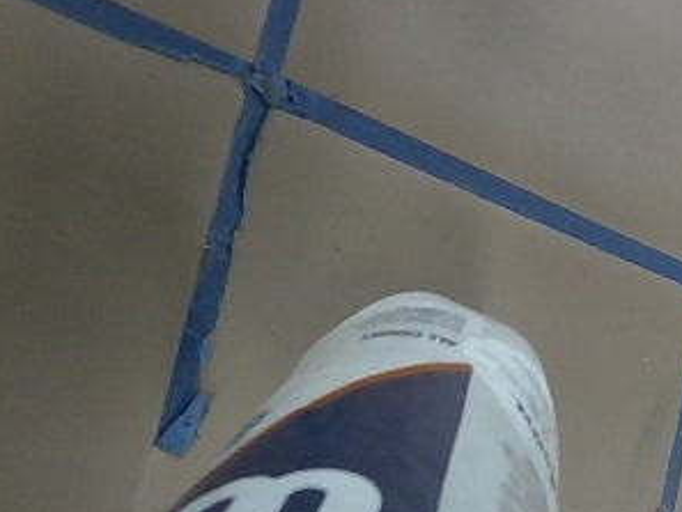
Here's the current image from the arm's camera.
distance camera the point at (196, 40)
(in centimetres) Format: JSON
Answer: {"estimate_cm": 33.4}
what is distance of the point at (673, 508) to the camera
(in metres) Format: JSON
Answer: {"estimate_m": 0.462}
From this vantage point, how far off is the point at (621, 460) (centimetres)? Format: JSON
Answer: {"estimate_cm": 44.2}
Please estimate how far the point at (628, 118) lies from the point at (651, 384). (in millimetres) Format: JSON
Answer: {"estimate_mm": 115}
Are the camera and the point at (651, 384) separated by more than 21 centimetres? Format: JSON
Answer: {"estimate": true}
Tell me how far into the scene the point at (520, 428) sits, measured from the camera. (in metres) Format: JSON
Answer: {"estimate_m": 0.218}
